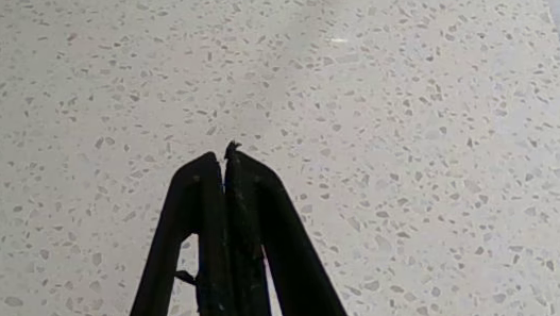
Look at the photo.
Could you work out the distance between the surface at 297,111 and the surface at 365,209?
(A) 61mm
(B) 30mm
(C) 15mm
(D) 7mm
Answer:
(A)
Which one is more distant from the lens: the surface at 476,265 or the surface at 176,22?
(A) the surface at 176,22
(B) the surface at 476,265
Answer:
(A)
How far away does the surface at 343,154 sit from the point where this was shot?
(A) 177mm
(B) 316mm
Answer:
(B)
